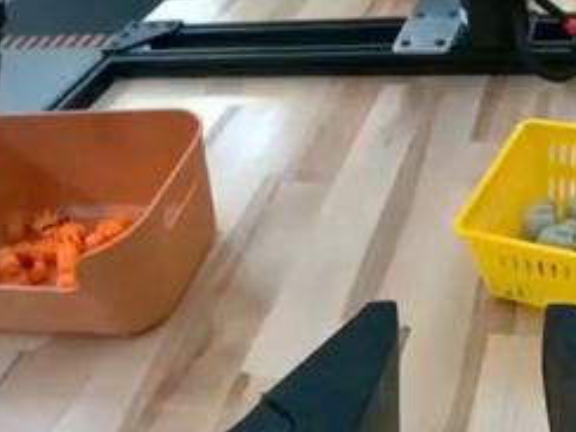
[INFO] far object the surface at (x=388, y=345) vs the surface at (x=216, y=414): the surface at (x=216, y=414)
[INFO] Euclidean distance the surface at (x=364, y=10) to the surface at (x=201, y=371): 44 centimetres
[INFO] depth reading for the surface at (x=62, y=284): 51 centimetres
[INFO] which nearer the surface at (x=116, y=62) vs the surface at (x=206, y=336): the surface at (x=206, y=336)
